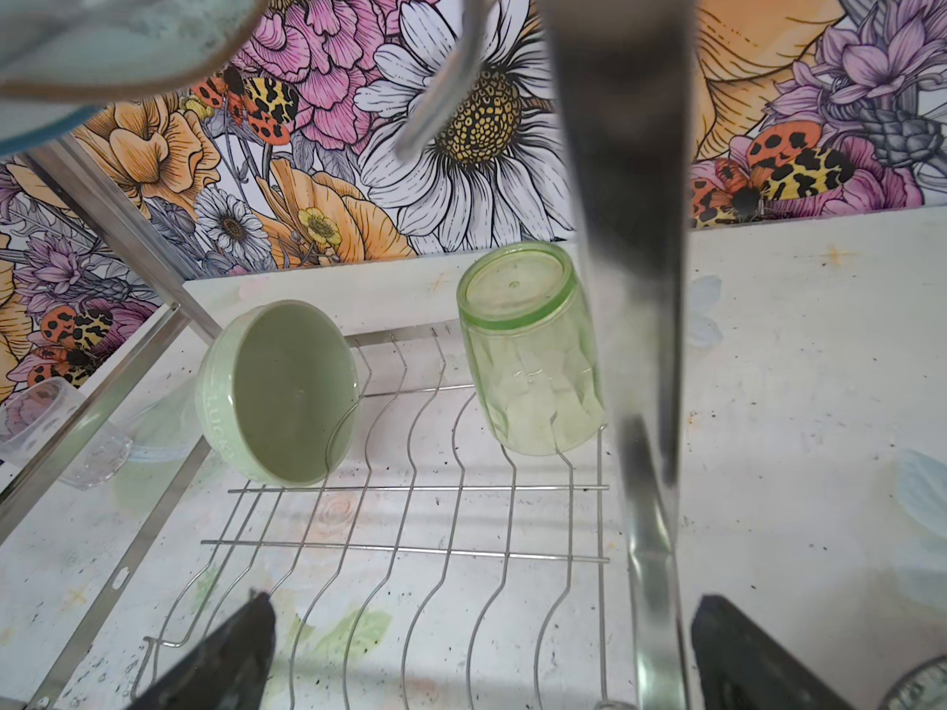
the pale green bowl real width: 0.11 m
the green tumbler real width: 0.07 m
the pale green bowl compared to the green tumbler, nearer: the green tumbler
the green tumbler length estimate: 0.11 m
